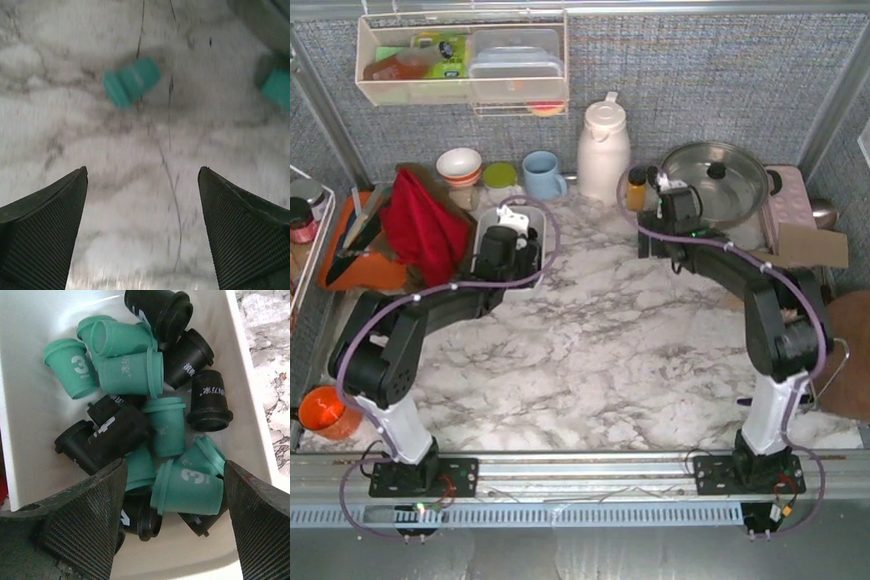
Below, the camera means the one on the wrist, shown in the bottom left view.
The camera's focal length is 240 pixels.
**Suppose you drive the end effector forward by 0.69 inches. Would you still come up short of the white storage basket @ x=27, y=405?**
yes

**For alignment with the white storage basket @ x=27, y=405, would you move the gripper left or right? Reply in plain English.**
Measured against the claw, the white storage basket @ x=27, y=405 lies left.

